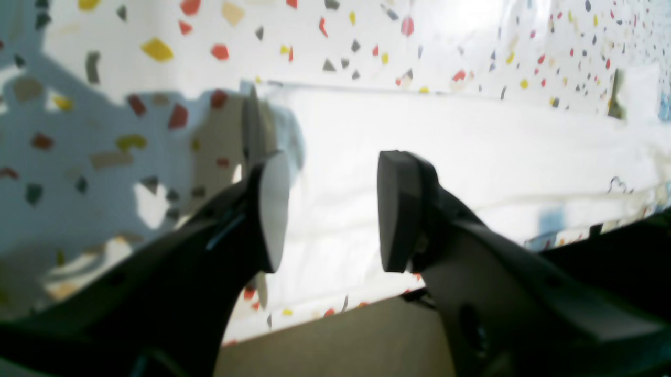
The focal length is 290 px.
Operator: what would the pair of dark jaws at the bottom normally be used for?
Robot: gripping and picking things up
Operator: Work out whether the surface at <332, 139> or the surface at <463, 147> is the more distant one.
Robot: the surface at <463, 147>
Operator: Compute the depth of the surface at <446, 129> in camera coordinates.
Robot: 245 mm
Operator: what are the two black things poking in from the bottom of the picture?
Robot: gripper fingers
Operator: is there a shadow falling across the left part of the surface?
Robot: yes, there is
